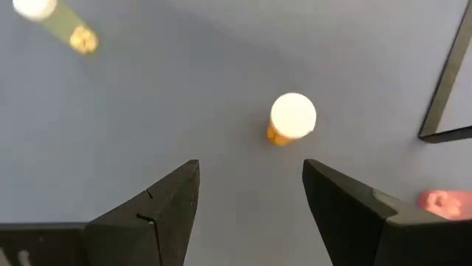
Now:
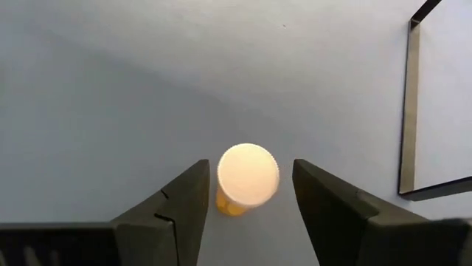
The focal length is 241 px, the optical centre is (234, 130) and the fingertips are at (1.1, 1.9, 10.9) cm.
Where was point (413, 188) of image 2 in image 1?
[435, 131]
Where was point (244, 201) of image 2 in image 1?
[288, 134]
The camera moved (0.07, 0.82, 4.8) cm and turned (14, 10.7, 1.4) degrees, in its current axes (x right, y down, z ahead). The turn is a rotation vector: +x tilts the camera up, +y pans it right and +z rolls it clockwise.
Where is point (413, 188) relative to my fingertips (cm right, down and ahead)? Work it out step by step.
Match in image 1: (435, 131)
Lens distortion: small
Without the rotation = (435, 131) rotated by (-14, -10.7, -1.4) degrees = (373, 183)
Shift in x = 373 - 413 = -40 px
Pixels from centre = 373 - 234 = 139 px
Depth = (focal length × move right - pixels from centre × move ahead) / shift = (241 × 0.07 - 139 × 4.8) / (-40) = (16.87 - 667.2) / (-40) = -650.33 / (-40) = 16.3 cm
Right of the camera ≈ 12.3 cm
Down from the camera ≈ 3.9 cm
From the fingertips = (right, down, depth) - fingertips = (12.3, 3.9, 16.3) - (1.1, 1.9, 10.9) = (11.2, 2.0, 5.4) cm
If I closed now, would that point be between the fingertips? no
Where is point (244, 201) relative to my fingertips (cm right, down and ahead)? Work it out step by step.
Match in image 1: (288, 134)
Lens distortion: small
Without the rotation = (288, 134) rotated by (-14, -10.7, -1.4) degrees = (244, 193)
Shift in y = 193 - 201 = -8 px, too small to triangulate
Depth ≈ 9.1 cm
Right of the camera = (x - centre x) × depth / focal length = (244 - 234) × 9.1 / 241 = 0.4 cm
Down from the camera = (y - centre y) × depth / focal length = (201 - 130) × 9.1 / 241 = 2.7 cm
From the fingertips = (right, down, depth) - fingertips = (0.4, 2.7, 9.1) - (1.1, 1.9, 10.9) = (-0.7, 0.8, -1.8) cm
If I closed now, would that point be between the fingertips? yes
